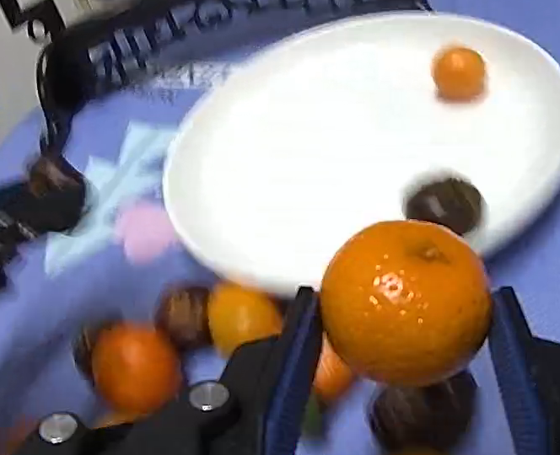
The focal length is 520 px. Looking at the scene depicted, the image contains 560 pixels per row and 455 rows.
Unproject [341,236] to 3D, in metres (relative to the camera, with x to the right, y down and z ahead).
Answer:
(0.033, 0.005, 0.280)

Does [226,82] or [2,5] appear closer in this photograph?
[226,82]

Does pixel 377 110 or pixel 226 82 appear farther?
pixel 226 82

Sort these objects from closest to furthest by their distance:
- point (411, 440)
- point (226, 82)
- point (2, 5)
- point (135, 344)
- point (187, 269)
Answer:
point (411, 440) → point (135, 344) → point (187, 269) → point (226, 82) → point (2, 5)

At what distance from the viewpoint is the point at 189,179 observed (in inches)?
12.99

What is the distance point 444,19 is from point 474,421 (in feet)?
0.936

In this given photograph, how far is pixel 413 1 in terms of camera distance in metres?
0.402

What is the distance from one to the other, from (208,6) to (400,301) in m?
0.423

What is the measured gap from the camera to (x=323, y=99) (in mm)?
374

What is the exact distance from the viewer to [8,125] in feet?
4.165

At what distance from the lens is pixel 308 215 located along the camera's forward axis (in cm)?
30.0

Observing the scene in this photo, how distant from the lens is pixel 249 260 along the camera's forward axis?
282mm

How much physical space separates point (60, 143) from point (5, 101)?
3.206 ft

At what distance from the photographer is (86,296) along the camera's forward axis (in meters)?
0.329

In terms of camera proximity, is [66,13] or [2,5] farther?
[66,13]

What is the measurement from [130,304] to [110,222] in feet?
0.285

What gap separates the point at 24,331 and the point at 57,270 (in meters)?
0.053

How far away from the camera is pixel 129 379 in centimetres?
23.0

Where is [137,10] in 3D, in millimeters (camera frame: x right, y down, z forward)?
(-145, -198, 450)

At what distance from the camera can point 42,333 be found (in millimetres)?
320

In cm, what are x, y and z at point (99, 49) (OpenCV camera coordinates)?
(-19.0, -17.0, 48.0)

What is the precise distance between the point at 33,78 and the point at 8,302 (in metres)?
1.159

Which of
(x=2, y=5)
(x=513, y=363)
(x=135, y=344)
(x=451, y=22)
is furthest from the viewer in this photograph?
(x=2, y=5)
